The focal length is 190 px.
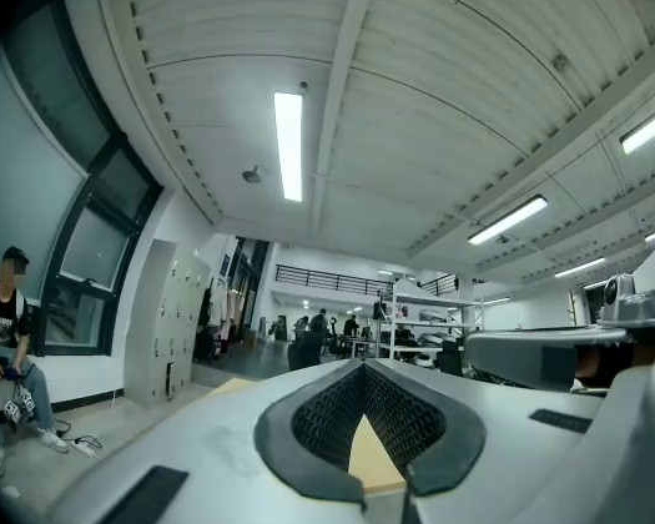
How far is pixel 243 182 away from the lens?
2435 mm

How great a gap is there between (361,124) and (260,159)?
3.911 ft

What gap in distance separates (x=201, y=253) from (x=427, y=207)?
3.62 m

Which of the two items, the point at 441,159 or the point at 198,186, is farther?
the point at 198,186

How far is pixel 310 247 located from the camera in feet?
11.19

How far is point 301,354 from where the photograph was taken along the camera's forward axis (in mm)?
1529

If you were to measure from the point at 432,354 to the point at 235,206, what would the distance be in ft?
13.29

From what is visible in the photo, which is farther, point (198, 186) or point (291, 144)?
point (198, 186)

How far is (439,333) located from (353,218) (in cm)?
246.9

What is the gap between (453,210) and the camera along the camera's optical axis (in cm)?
213.7

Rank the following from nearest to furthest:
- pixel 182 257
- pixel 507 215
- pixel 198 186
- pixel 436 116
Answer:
pixel 436 116 → pixel 507 215 → pixel 182 257 → pixel 198 186

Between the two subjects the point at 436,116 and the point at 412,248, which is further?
the point at 412,248

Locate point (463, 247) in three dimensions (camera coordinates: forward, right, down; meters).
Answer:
(2.930, 2.477, -0.281)

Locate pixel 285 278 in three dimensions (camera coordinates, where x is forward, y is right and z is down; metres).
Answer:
(4.885, -1.094, 0.429)

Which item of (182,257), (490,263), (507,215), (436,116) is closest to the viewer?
(436,116)

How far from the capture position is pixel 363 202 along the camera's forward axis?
2444 mm

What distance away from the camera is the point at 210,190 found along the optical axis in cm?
266.1

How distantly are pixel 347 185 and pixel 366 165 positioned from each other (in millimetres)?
396

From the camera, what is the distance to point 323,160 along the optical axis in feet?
5.48

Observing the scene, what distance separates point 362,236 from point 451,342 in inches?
88.07

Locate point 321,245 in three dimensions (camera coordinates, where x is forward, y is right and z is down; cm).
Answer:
(335.0, -11.3, -29.7)

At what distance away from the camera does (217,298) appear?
323.7cm

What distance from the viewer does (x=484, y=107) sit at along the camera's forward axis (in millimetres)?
927
